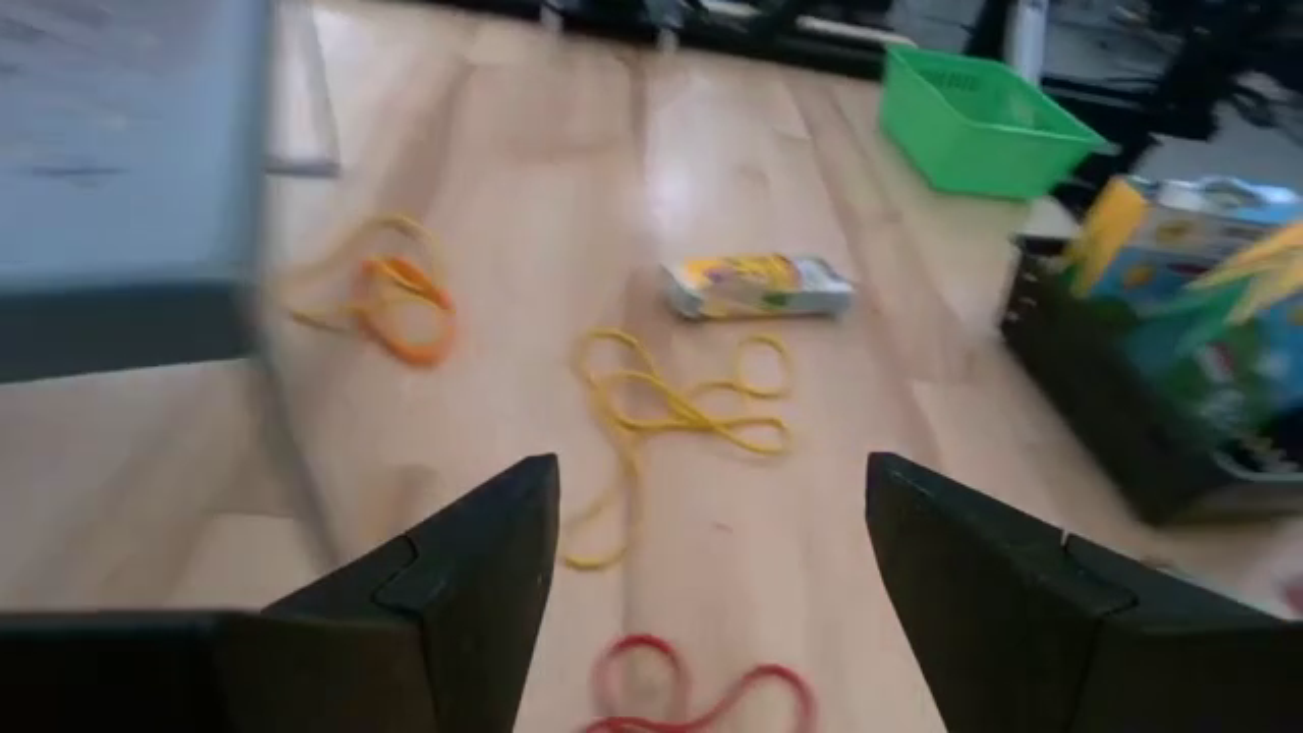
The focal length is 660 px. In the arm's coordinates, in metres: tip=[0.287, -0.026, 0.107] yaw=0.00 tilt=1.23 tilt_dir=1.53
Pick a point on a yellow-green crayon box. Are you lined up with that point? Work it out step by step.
Yellow-green crayon box: pixel (1165, 227)
Going straight down, the gripper lands: below the picture
Gap right in the picture ≈ 0.215 m
Gap up in the picture ≈ 0.188 m
Picture right, in the arm's axes = (cos(yaw), sin(yaw)) = (cos(0.00), sin(0.00)) = (1.000, 0.000)
Picture up, in the arm's axes = (-sin(yaw), cos(yaw)) = (0.000, 1.000)
Move = gap right · picture right + gap up · picture up = 0.215 · (1.000, 0.000) + 0.188 · (0.000, 1.000) = (0.215, 0.188) m
Target = tip + move = (0.287, -0.026) + (0.215, 0.188) = (0.502, 0.162) m
Length of the move = √(0.215² + 0.188²) = 0.286 m
Lined up (within 0.02 m)? 0.286 ≥ 0.02, so no
